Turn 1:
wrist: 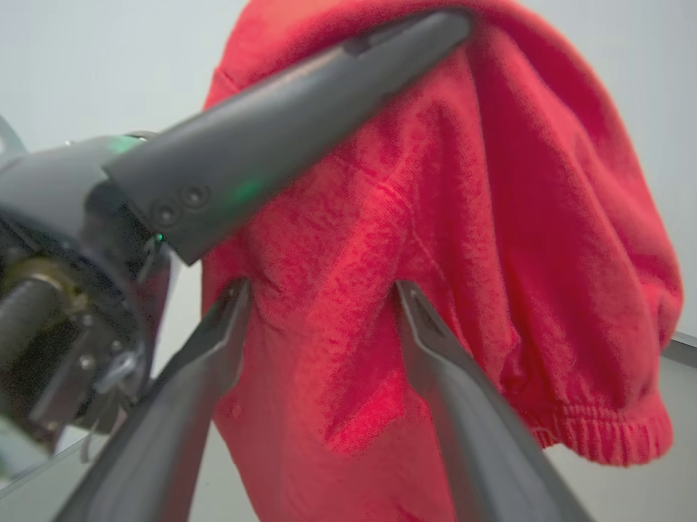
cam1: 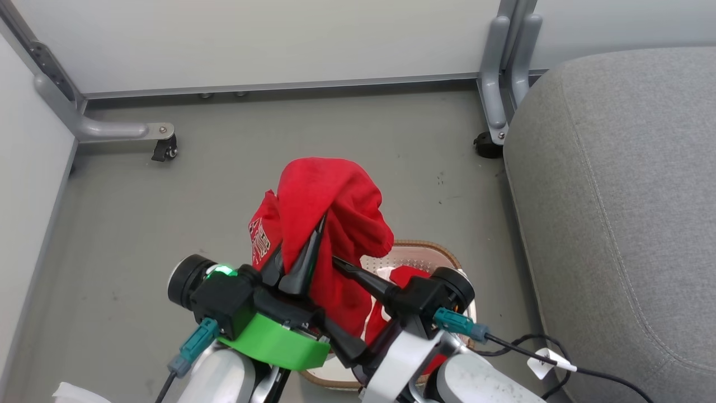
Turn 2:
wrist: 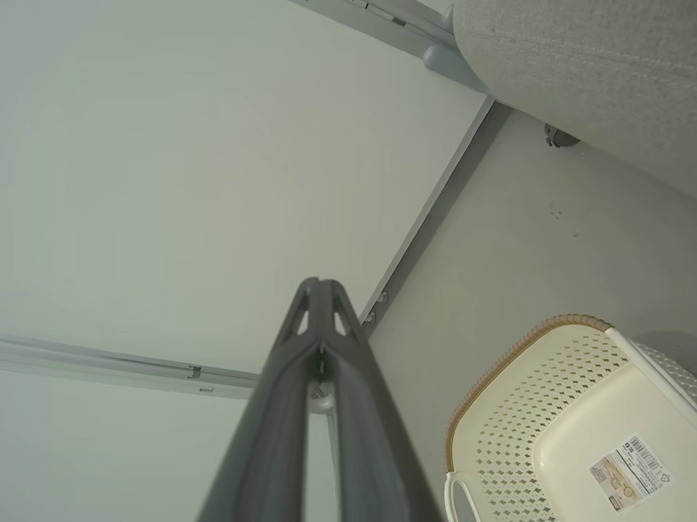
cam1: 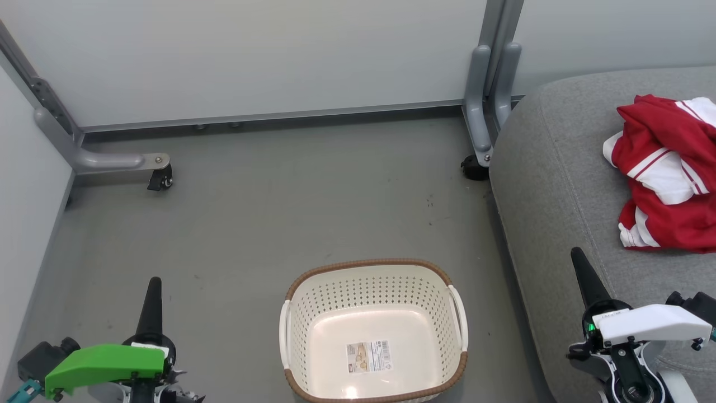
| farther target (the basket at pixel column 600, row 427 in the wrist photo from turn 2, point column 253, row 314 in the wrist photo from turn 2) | Point column 253, row 314 in the wrist photo from turn 2 |
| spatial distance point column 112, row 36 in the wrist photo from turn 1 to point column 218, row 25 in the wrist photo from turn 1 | 0.166 m |
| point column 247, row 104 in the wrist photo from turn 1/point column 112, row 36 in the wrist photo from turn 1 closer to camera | Point column 247, row 104 in the wrist photo from turn 1 |
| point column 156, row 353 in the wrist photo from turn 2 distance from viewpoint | 0.980 m |
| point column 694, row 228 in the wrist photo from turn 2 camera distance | 0.449 m |
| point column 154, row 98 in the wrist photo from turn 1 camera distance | 0.532 m |
